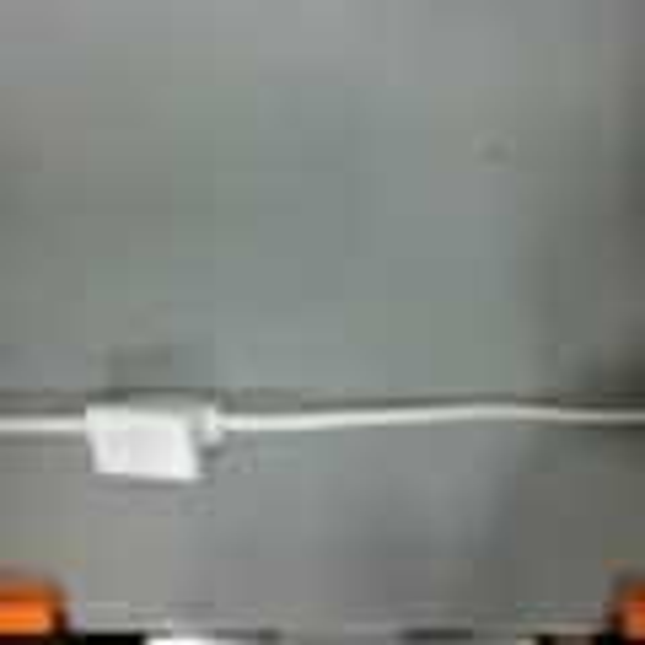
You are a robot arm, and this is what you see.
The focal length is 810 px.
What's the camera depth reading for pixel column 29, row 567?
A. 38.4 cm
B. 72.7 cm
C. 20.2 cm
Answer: A
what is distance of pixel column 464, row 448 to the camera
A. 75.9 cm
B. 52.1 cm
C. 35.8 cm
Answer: C
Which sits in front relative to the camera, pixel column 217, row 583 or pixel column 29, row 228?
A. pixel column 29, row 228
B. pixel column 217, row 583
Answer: A
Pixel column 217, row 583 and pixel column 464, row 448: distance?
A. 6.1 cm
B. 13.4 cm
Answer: B
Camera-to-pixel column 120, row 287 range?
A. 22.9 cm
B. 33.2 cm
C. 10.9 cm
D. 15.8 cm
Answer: B
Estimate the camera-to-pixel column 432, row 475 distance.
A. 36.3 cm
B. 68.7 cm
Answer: A
